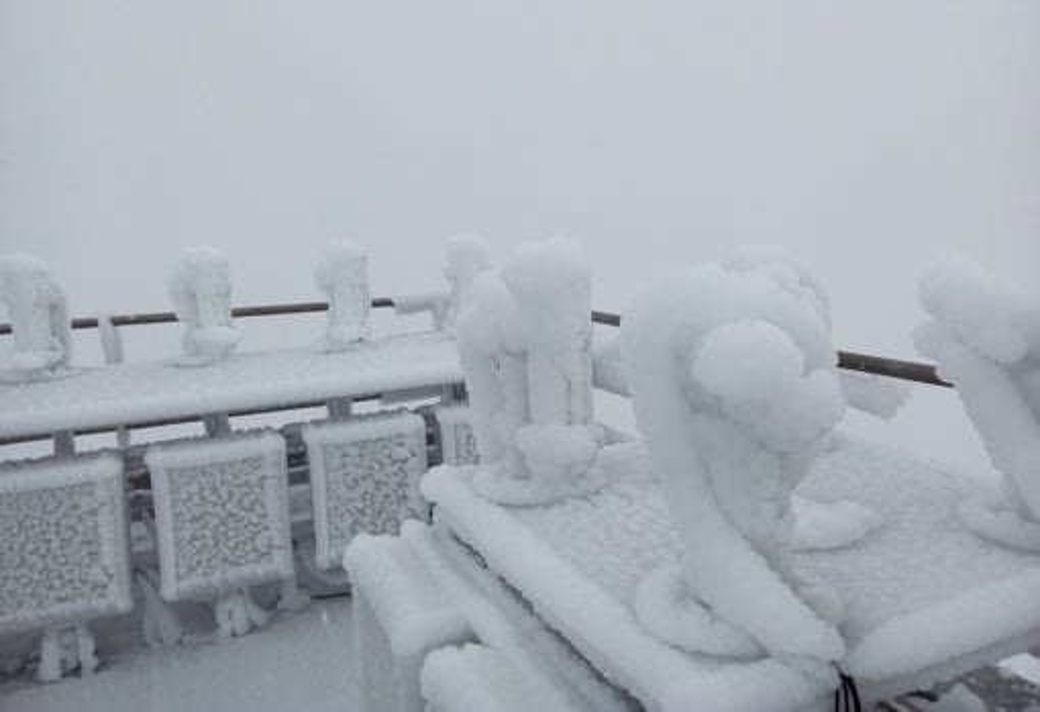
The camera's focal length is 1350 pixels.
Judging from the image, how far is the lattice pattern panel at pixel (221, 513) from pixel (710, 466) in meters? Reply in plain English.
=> Approximately 1.66 metres.
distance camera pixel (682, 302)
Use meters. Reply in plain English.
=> Close to 1.84 metres.
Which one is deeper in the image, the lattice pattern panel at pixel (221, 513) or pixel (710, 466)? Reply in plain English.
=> That would be the lattice pattern panel at pixel (221, 513).
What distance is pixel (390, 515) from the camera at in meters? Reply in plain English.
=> Its depth is about 3.41 metres.
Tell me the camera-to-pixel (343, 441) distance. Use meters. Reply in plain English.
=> 3.32 metres.
